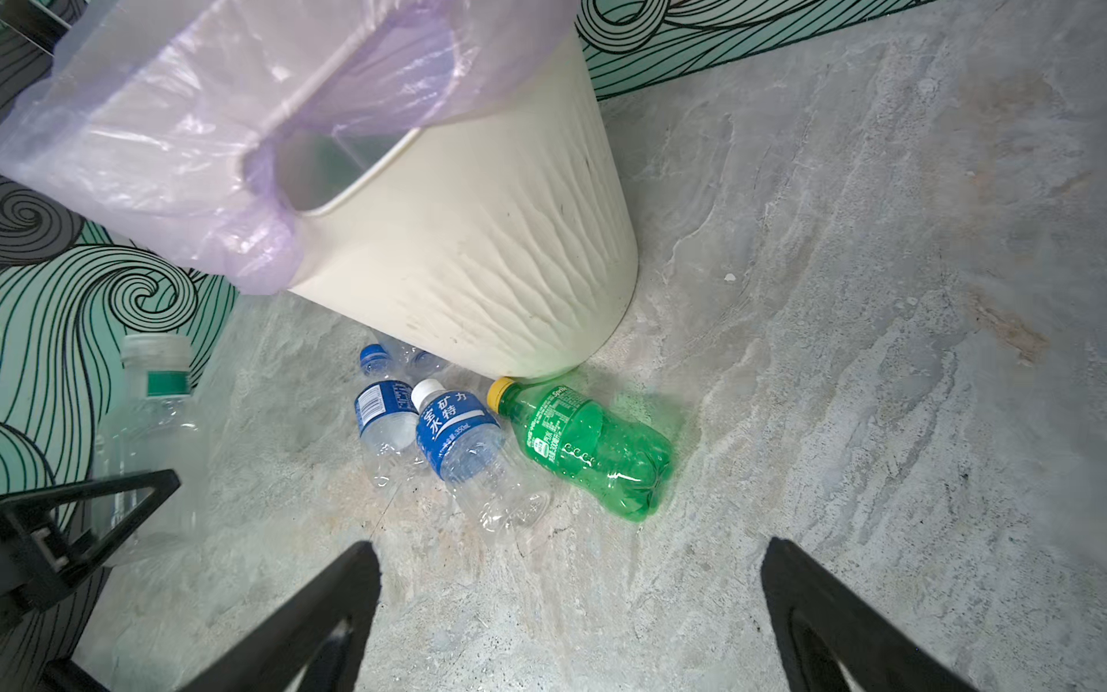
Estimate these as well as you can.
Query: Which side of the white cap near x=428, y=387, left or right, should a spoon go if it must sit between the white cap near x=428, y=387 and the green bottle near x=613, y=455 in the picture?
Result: right
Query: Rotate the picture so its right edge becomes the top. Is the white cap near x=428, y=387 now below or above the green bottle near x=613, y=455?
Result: below
